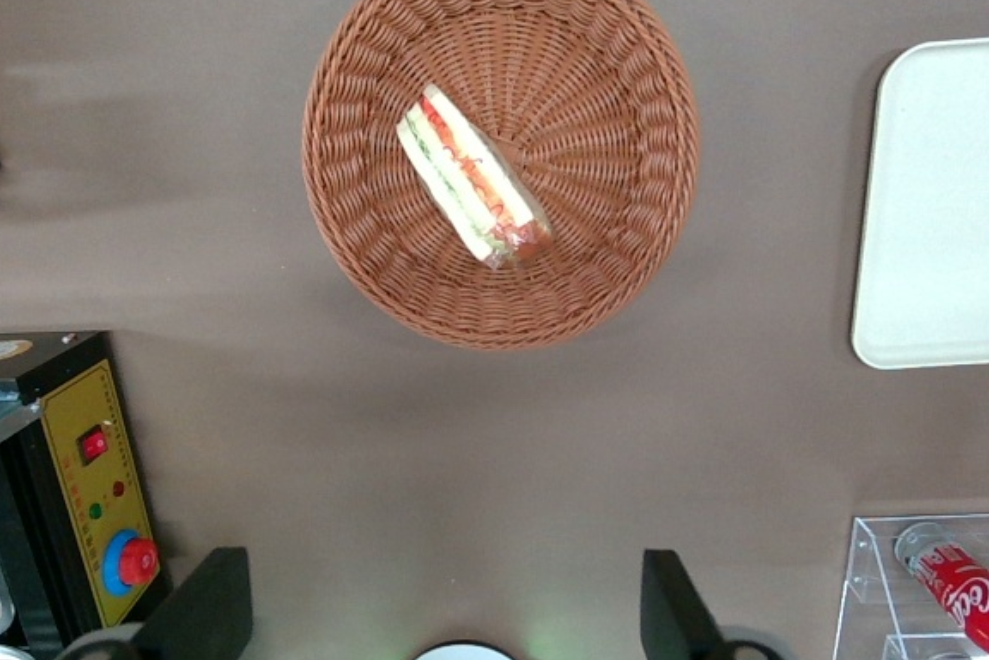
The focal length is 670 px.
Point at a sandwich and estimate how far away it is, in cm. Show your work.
Position in the image: (471, 179)
Opposite edges: (435, 201), (498, 153)
Apparent size = sqrt((498 - 435)^2 + (201 - 153)^2) = 79 px
Physical size ≈ 5.4 cm
Distance = focal length * physical size / apparent size = 670 * 5.4 / 79 = 45.8 cm
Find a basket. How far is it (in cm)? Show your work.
Position in the image: (610, 262)
Opposite edges: (303, 144), (697, 144)
Apparent size = 697 - 303 = 394 px
Physical size ≈ 28.9 cm
Distance = focal length * physical size / apparent size = 670 * 28.9 / 394 = 49.1 cm
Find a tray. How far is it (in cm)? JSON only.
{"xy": [958, 198], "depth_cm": 54.3}
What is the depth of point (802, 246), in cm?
56.1
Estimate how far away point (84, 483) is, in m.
0.558
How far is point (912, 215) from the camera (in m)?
0.549
